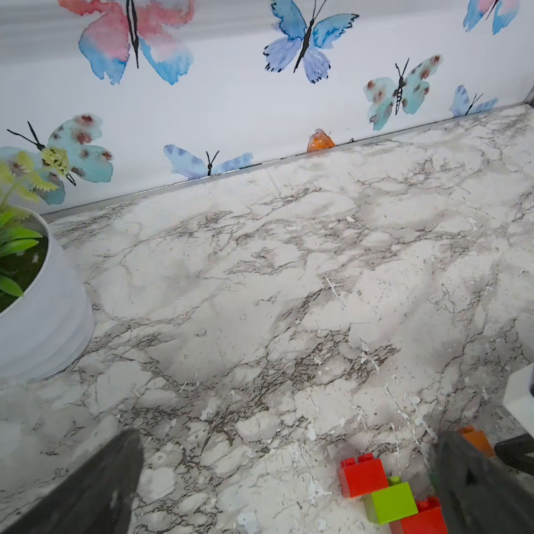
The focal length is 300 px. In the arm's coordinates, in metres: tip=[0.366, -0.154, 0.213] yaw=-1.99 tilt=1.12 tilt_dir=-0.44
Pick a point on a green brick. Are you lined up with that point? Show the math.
Green brick: pixel (390, 505)
Going straight down, the gripper lands at: (274, 488)
Gap right in the image ≈ 0.089 m
Gap up in the image ≈ -0.012 m
Image right, in the arm's axes = (cos(yaw), sin(yaw)) = (cos(-1.99), sin(-1.99)) = (-0.407, -0.913)
Image up, in the arm's axes = (-sin(yaw), cos(yaw)) = (0.913, -0.407)
Move = gap right × image right + gap up × image up = 0.089 × (-0.407, -0.913) + (-0.012) × (0.913, -0.407) = (-0.047, -0.076) m
Goal = tip + move = (0.366, -0.154) + (-0.047, -0.076) = (0.319, -0.230) m
Length of the move = √((-0.047)² + (-0.076)²) = 0.089 m
Lined up (within 0.02 m)? 0.089 ≥ 0.02, so no
